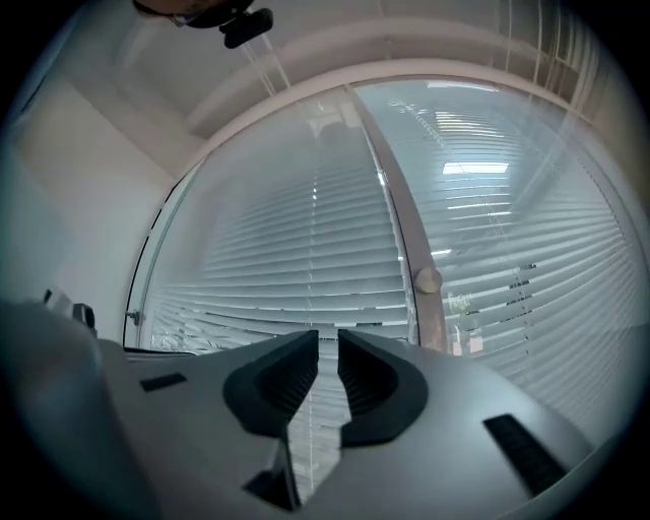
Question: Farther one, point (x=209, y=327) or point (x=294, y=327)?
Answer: point (x=209, y=327)

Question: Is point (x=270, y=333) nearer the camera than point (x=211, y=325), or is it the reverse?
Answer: point (x=270, y=333)

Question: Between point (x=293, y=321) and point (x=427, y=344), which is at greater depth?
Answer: point (x=293, y=321)

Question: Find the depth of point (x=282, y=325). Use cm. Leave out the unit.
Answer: 23.7

